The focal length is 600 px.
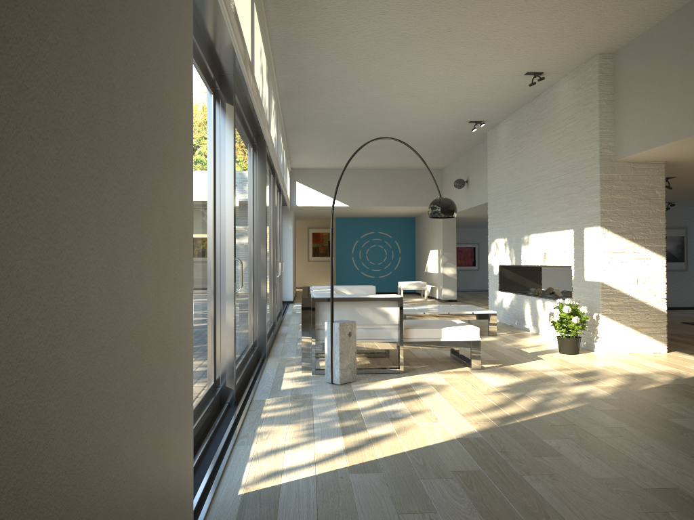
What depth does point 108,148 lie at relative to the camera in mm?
1188

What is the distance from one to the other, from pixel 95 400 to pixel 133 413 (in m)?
0.26

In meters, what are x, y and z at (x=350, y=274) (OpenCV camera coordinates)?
(0.11, 0.63, 17.07)

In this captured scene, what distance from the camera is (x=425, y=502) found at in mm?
2353

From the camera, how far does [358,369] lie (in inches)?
199

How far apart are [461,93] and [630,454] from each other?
5.49 metres

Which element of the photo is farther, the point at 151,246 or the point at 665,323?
the point at 665,323

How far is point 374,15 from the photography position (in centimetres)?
513

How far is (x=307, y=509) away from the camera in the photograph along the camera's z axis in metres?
2.30

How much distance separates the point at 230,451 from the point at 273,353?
3.27m

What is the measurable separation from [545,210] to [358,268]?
9886mm

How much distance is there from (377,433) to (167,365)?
6.14 ft

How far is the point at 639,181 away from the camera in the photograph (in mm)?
6112

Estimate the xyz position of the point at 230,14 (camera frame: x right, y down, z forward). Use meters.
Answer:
(-0.57, -1.16, 2.92)

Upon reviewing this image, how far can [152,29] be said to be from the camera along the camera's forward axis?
1.53 m

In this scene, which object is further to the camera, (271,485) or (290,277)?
(290,277)

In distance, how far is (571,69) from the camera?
6.62 metres

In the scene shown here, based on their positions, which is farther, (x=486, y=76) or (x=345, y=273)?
(x=345, y=273)

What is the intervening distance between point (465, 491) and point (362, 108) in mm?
6535

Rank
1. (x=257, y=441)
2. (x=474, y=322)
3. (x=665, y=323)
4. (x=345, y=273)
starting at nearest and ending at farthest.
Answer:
1. (x=257, y=441)
2. (x=665, y=323)
3. (x=474, y=322)
4. (x=345, y=273)

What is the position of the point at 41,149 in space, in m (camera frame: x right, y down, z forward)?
(-0.45, -0.15, 0.89)

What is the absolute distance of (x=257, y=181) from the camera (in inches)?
232

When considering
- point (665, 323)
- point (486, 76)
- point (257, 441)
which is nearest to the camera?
point (257, 441)
